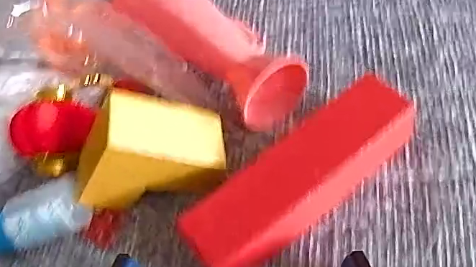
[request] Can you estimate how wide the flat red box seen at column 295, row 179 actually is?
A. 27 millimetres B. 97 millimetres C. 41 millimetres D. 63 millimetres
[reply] A
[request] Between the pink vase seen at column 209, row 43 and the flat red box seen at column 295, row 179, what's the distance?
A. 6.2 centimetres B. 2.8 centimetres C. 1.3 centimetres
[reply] A
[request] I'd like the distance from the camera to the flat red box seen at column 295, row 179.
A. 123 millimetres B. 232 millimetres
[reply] A
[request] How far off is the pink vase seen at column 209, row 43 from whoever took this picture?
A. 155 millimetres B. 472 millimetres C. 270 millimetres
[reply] A
